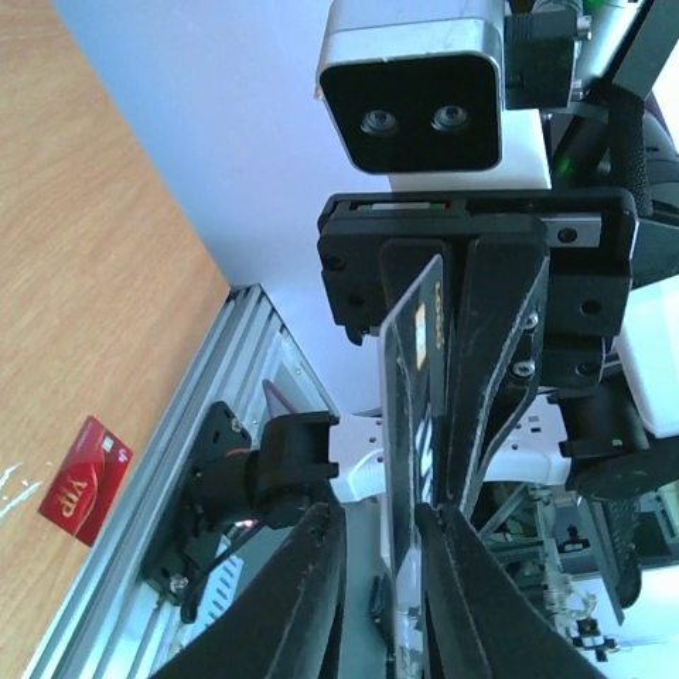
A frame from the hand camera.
Check the length of the red card at pixel column 78, row 501. In inches, please.
Answer:
3in.
So how far away from us is the red card at pixel column 78, row 501 in this picture, in inches?
Answer:
16in.
